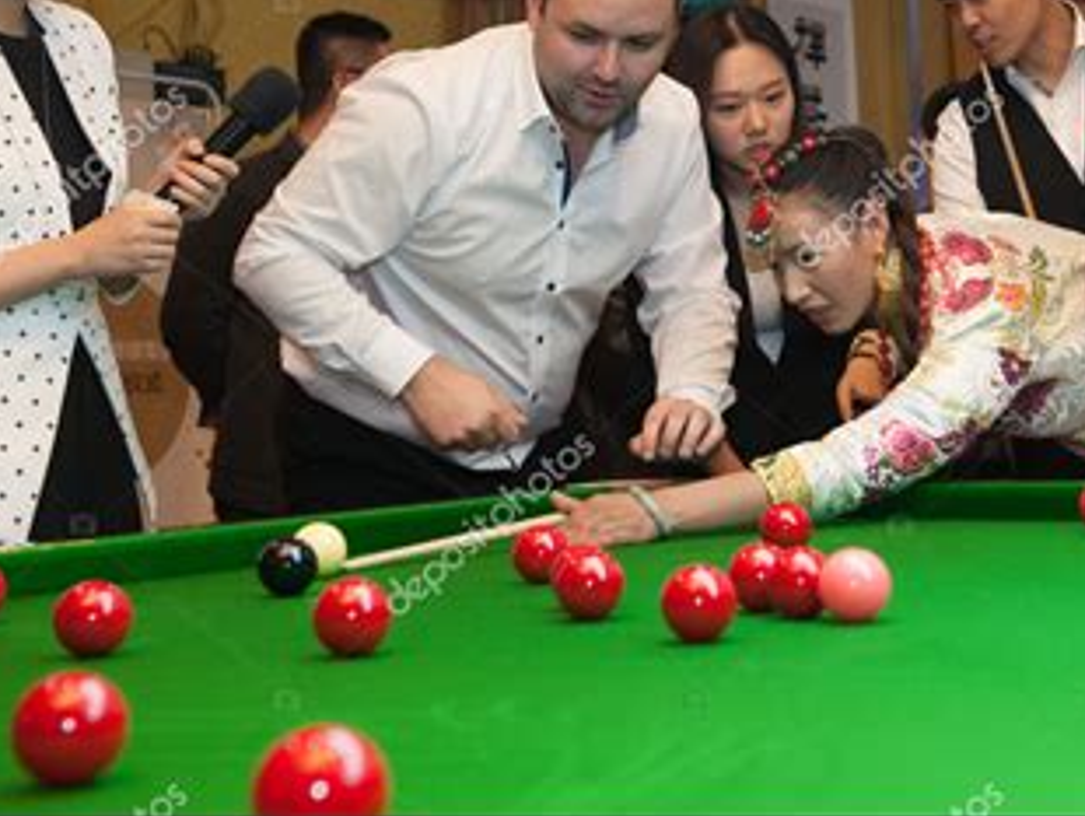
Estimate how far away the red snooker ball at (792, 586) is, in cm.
179.2
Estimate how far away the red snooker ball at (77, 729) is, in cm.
118.0
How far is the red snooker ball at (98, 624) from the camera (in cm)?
166.4
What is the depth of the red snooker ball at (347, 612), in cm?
162.7
